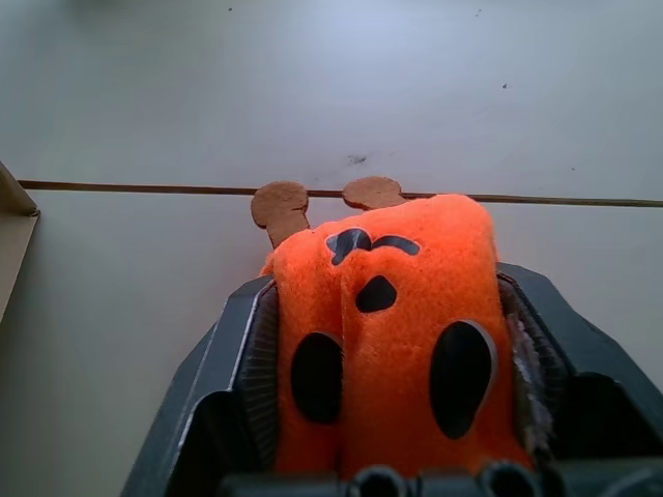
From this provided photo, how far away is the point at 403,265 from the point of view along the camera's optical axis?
0.080 meters

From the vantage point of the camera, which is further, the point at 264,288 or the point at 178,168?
the point at 178,168

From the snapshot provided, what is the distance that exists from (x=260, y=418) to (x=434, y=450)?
1.22 inches

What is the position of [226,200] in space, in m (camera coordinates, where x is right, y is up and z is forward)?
(-0.033, 0.016, 0.134)

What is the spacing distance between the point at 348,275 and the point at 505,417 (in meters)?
0.038

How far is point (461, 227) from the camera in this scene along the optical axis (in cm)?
8.5

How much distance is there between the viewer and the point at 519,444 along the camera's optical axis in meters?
0.073

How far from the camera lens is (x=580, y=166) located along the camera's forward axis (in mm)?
139

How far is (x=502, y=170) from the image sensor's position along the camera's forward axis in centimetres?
13.9

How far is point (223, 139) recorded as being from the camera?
146 mm

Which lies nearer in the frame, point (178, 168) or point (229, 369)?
point (229, 369)

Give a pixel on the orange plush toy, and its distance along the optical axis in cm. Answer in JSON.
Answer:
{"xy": [384, 311], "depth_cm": 7.7}

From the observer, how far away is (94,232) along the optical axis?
0.129 m

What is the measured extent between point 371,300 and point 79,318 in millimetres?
85

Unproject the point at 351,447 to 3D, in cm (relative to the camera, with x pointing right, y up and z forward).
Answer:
(0.5, -3.6, 7.5)

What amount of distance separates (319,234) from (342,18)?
14.1 cm

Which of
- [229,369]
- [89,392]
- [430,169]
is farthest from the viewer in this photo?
[430,169]

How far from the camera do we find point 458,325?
0.074 meters
